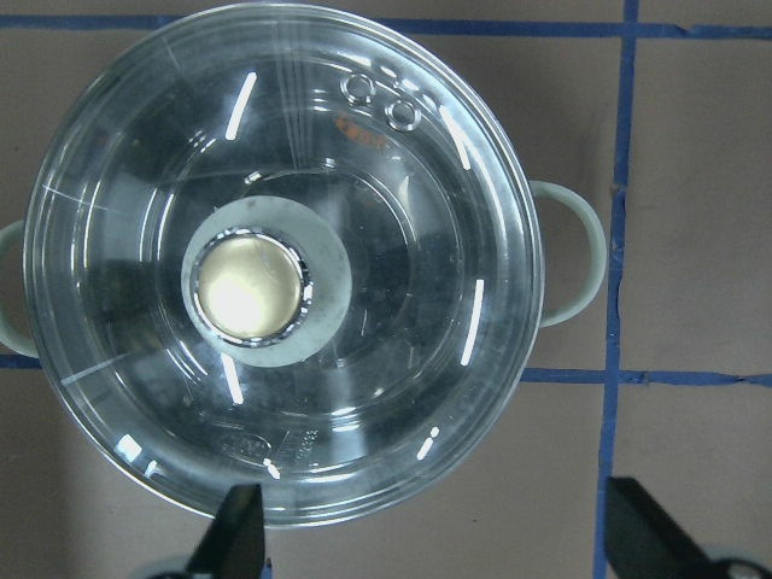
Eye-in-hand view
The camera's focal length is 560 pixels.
To line the gripper up with the lid, it should move 5.0 centimeters left and 6.4 centimeters up.
To be level with the lid, the gripper must still advance 5.1 centimeters.
